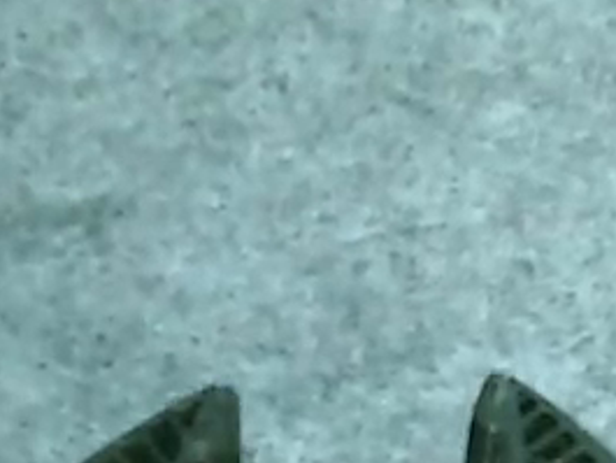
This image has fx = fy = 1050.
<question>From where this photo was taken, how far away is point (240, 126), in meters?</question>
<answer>~0.130m.</answer>
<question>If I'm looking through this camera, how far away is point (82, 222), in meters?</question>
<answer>~0.128m.</answer>
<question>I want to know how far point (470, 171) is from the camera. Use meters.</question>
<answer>~0.133m.</answer>
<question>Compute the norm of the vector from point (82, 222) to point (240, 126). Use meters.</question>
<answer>~0.023m.</answer>
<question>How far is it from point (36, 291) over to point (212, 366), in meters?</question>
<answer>~0.023m.</answer>
